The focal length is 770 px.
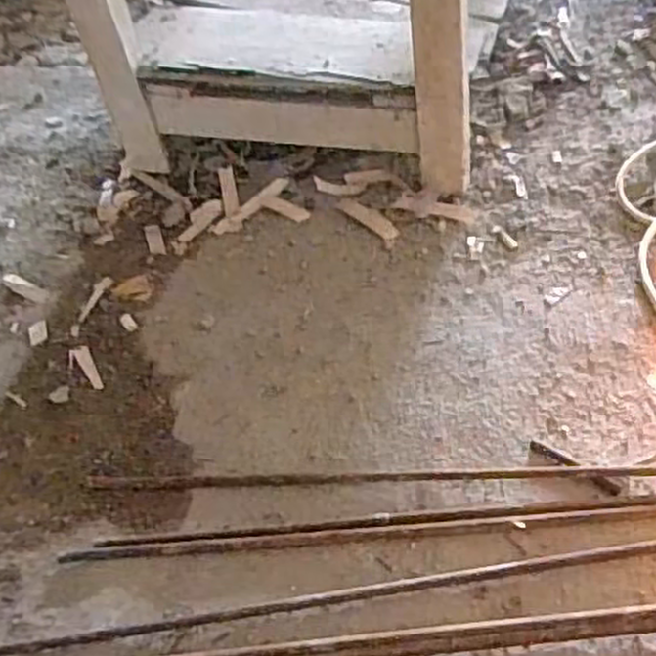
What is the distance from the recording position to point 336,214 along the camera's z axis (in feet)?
3.215

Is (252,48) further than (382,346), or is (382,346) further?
(252,48)

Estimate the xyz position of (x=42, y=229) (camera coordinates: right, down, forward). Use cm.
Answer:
(-36.1, -12.2, 105.1)

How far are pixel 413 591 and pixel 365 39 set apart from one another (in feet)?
2.199

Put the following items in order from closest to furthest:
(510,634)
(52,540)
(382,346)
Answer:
(510,634) → (52,540) → (382,346)

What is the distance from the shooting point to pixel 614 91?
1050mm

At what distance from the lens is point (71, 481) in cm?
77.6

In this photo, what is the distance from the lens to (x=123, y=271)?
3.186 ft

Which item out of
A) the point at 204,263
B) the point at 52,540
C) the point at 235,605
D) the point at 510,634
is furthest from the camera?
the point at 204,263

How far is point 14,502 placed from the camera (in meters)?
0.776

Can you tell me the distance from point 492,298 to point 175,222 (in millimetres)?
419

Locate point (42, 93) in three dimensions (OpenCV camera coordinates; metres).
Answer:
(-0.425, -0.350, 1.259)

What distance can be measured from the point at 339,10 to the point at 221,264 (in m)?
0.397

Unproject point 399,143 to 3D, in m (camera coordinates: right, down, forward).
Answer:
(0.089, -0.216, 0.936)

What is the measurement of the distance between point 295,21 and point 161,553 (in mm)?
689

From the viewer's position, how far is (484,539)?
647 millimetres

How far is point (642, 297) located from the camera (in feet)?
2.631

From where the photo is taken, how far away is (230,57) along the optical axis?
968 millimetres

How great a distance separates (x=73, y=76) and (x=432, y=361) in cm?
81.8

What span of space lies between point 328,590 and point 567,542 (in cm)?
20.7

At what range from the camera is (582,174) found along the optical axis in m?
0.951

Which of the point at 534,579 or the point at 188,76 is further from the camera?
the point at 188,76

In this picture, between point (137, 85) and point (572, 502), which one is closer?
point (572, 502)
